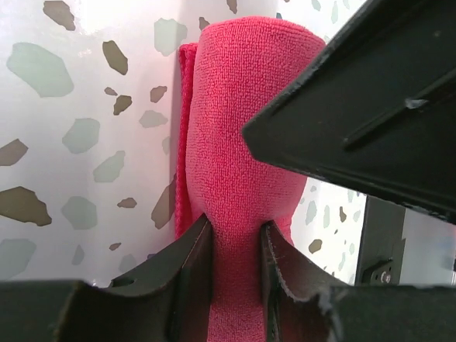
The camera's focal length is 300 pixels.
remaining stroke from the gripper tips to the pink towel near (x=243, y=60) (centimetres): 2
